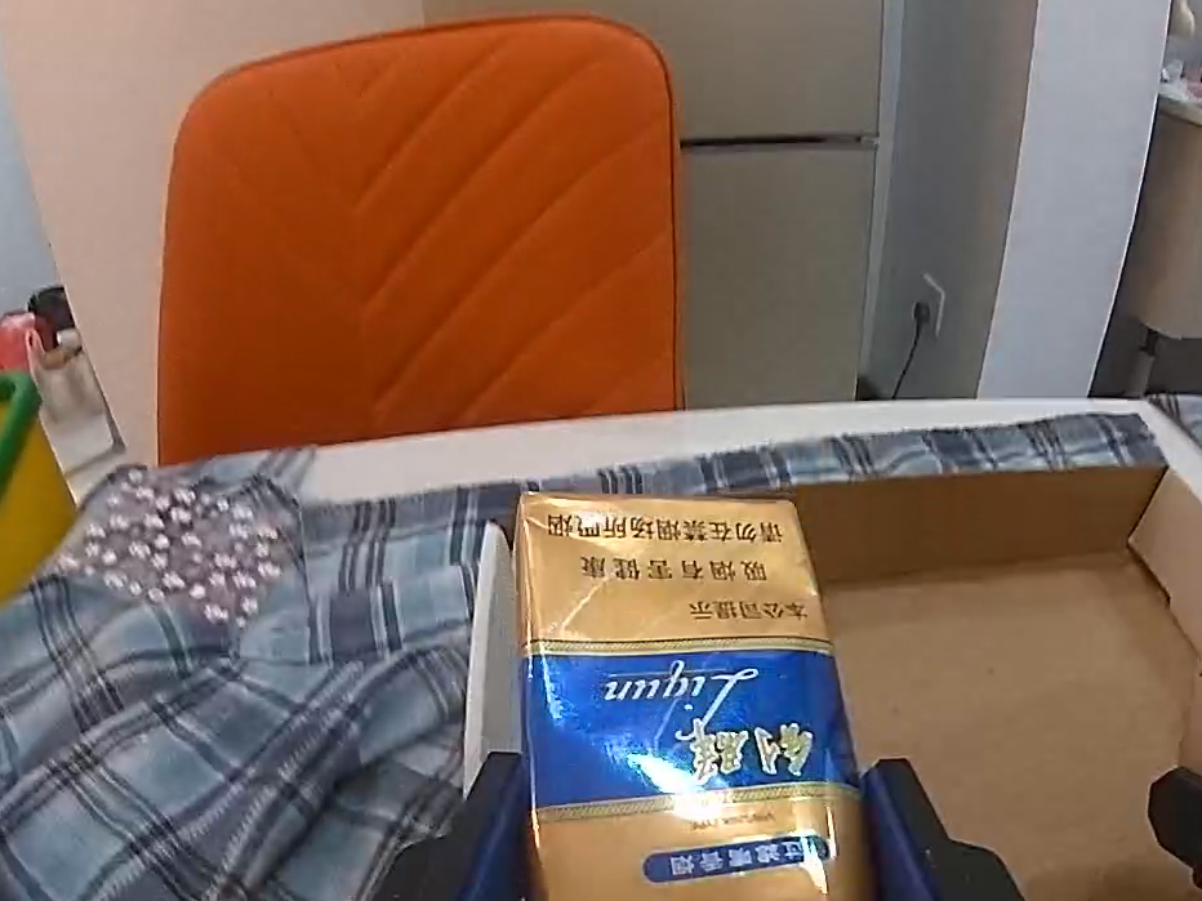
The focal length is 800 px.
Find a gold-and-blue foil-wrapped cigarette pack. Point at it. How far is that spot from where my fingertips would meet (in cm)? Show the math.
Where the fingertips would meet: at (687, 776), depth ≈ 13.1 cm
Gold-and-blue foil-wrapped cigarette pack: at (697, 835), depth ≈ 10.2 cm
Forward = object depth - fingertip depth = 10.2 - 13.1 = -2.9 cm
Right of the fingertips ≈ 0.1 cm
Down from the fingertips ≈ 0.1 cm
Distance = sqrt(forward^2 + right^2 + down^2) = sqrt((-2.9)^2 + 0.1^2 + 0.1^2) = 2.9 cm
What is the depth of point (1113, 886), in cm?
18.3
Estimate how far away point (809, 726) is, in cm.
11.6
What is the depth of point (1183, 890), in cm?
18.0
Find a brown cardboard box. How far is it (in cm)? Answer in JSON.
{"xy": [1027, 632], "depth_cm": 24.9}
